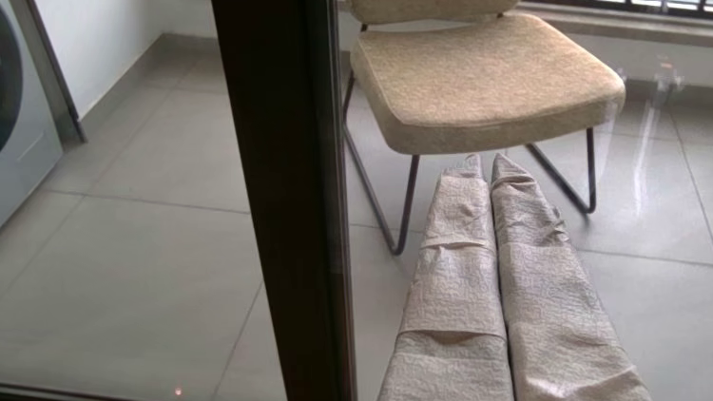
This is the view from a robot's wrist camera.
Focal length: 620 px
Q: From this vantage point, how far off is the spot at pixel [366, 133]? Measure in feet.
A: 6.6
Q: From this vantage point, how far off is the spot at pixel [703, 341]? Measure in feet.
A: 4.5
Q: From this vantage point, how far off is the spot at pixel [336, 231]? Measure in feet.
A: 2.5
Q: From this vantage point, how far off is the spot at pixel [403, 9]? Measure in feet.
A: 5.7
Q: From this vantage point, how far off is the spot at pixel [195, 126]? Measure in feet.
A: 6.8
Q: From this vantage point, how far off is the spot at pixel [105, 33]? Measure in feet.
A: 6.9
